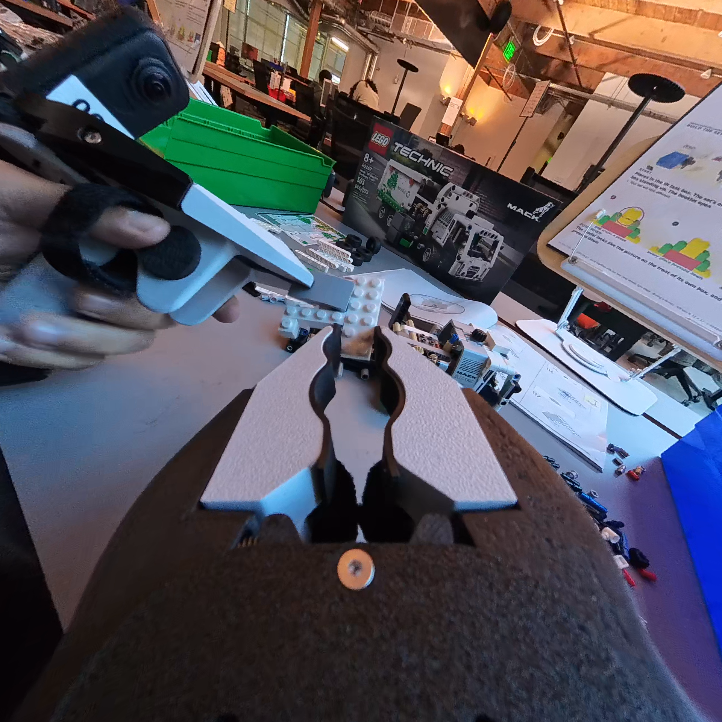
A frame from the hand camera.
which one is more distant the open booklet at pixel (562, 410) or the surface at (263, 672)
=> open booklet at pixel (562, 410)
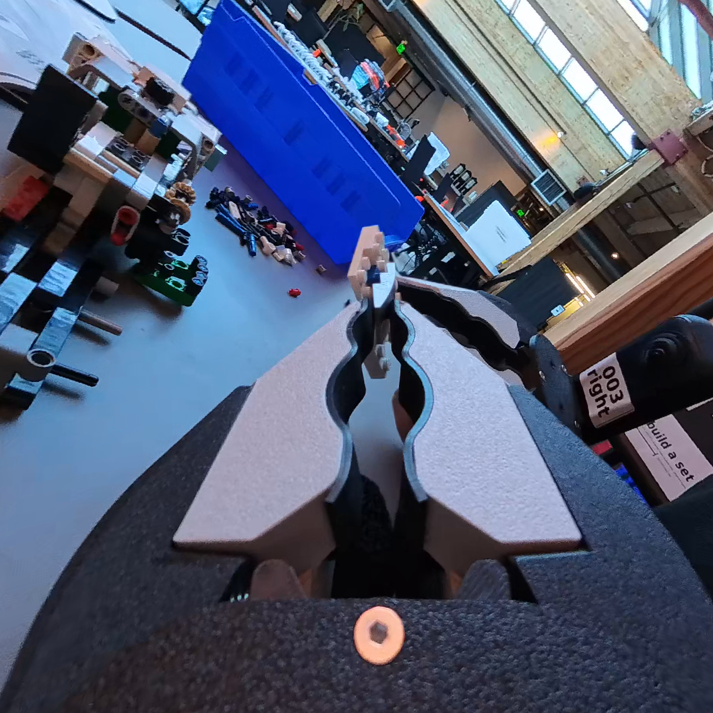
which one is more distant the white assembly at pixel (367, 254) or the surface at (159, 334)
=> surface at (159, 334)
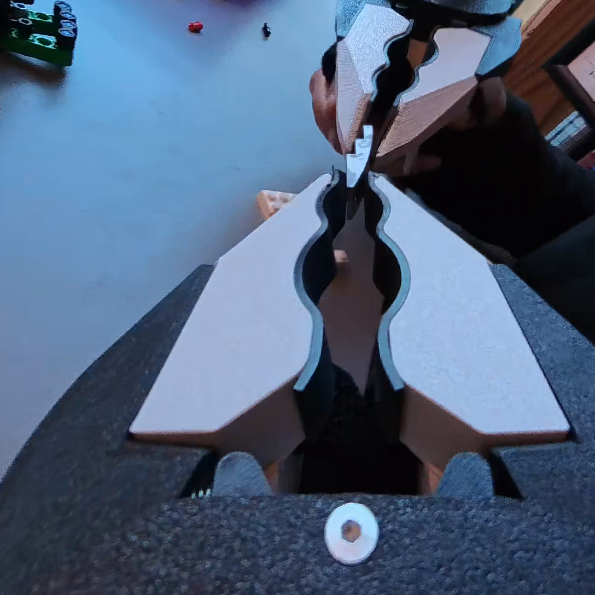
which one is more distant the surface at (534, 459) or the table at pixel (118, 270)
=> table at pixel (118, 270)
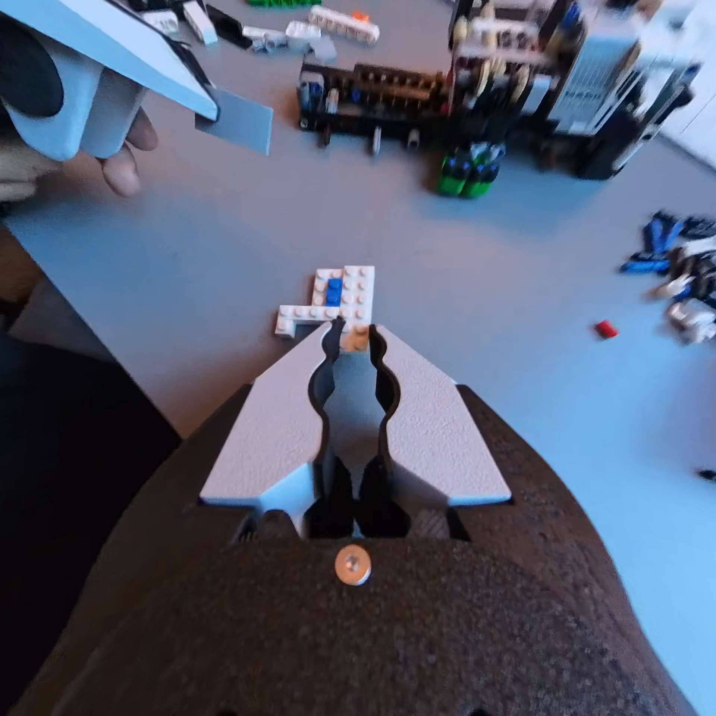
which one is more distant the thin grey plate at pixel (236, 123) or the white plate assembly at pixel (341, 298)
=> white plate assembly
